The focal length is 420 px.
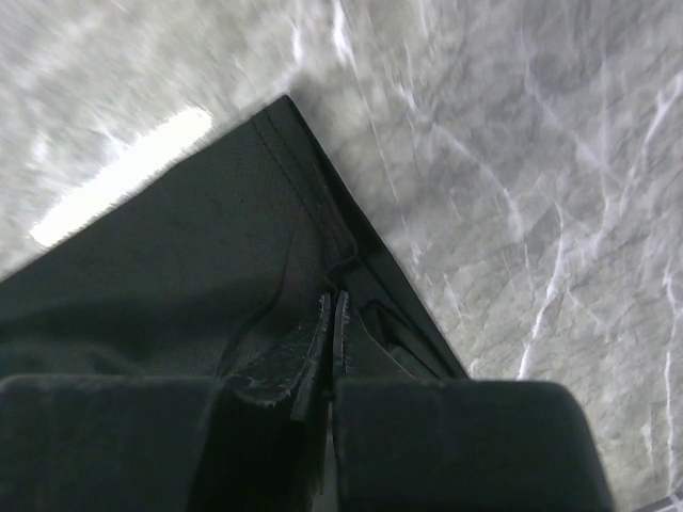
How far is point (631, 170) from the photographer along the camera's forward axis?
176 millimetres

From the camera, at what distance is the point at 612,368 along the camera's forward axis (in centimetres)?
21.7

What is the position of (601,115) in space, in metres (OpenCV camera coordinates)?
(0.100, -0.055, 0.166)

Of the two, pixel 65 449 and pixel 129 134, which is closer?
pixel 65 449

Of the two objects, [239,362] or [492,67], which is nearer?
[492,67]

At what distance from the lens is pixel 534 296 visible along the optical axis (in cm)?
19.7

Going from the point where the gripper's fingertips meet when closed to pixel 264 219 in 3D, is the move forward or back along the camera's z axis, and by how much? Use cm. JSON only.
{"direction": "forward", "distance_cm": 2.5}

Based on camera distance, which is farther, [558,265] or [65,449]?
[558,265]

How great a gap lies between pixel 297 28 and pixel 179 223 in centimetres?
8.9

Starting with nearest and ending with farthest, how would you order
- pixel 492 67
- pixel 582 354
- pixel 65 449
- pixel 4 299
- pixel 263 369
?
pixel 65 449 → pixel 263 369 → pixel 492 67 → pixel 4 299 → pixel 582 354

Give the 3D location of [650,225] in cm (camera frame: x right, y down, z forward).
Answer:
(13.5, -1.3, 18.6)

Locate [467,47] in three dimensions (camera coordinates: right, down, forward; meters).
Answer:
(0.044, -0.076, 0.154)

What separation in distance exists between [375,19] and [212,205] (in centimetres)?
9.4

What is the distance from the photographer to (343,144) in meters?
0.17

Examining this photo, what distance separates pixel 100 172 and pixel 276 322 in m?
0.10

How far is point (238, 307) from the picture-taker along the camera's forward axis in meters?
0.19

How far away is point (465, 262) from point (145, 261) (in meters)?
0.14

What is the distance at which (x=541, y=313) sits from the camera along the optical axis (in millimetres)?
201

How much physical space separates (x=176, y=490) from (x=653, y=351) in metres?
0.25

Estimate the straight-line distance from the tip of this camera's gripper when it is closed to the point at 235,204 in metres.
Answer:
0.06

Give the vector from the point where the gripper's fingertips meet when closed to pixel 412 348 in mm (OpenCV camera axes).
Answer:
(35, 26, 48)

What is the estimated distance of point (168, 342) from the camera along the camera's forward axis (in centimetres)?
19.6

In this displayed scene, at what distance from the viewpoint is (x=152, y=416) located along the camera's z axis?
32 mm

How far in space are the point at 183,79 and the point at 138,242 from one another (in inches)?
2.74

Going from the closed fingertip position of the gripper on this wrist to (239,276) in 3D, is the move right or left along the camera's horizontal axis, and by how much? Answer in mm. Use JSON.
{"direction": "left", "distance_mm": 43}

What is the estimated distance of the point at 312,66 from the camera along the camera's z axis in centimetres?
15.4

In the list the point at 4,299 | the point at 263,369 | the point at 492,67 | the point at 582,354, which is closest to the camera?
the point at 263,369
